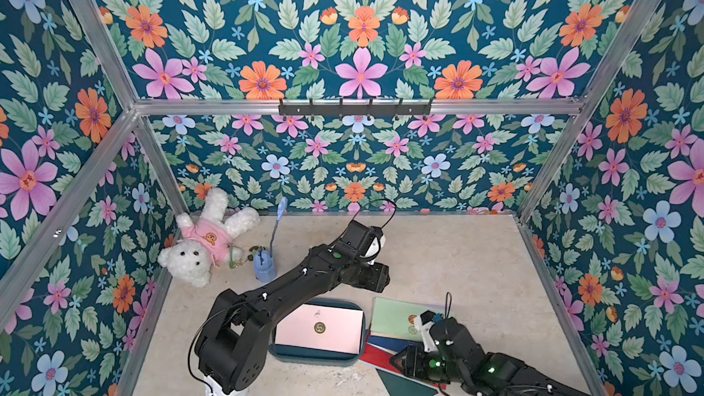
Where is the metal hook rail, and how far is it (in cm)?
(311, 110), 93.3 cm
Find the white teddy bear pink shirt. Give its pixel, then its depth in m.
(202, 244), 1.032 m
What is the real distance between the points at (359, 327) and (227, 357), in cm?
45.3
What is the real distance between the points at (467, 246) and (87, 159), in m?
1.061
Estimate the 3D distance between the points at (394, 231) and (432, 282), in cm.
22.2
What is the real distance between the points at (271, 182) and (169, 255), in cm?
38.4
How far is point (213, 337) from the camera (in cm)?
52.6
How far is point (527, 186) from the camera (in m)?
1.174
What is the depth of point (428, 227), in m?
1.199
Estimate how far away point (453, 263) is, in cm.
109.6
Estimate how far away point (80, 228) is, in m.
0.787
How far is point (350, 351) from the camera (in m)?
0.905
